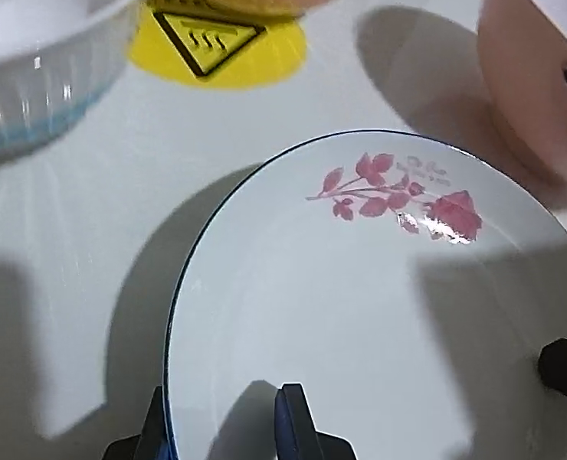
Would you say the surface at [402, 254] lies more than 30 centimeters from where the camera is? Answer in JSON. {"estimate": false}
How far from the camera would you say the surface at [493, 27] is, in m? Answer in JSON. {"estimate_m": 0.192}
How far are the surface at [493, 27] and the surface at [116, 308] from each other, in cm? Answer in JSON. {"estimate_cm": 20.0}
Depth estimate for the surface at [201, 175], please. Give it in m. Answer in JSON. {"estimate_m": 0.166}
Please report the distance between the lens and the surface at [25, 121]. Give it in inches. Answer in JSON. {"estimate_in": 4.6}
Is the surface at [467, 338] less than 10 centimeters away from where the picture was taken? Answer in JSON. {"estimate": false}
